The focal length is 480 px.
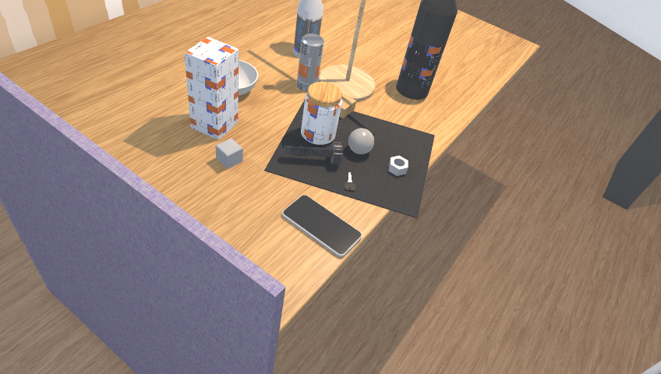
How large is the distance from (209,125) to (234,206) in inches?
8.22

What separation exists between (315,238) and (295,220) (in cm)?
5.3

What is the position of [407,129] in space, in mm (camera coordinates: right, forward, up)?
(184, 1144, 137)

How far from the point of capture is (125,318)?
1174 mm

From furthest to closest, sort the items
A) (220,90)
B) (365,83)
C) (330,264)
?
1. (365,83)
2. (220,90)
3. (330,264)

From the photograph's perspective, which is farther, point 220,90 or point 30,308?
point 30,308

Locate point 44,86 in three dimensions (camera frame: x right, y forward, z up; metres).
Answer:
(-0.637, 1.062, 0.223)

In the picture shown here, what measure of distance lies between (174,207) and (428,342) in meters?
1.315

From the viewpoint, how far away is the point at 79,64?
1135 millimetres

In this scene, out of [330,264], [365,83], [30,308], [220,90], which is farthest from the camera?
[30,308]

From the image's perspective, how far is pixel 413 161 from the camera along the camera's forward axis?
1068mm

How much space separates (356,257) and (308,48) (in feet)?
3.435

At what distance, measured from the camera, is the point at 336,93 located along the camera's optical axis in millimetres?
995

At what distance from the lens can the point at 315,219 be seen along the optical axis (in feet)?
2.967

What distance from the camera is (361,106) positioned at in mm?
1184

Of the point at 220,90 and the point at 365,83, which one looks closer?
the point at 220,90

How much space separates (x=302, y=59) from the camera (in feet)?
3.718

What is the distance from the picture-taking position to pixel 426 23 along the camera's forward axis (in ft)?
3.591

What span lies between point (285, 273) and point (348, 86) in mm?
574

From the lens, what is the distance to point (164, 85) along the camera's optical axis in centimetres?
112.8

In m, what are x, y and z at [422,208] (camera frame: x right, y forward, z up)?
(0.419, 2.183, -0.098)

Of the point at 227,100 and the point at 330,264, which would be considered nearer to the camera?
the point at 330,264

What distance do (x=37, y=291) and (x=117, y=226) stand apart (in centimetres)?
108.0
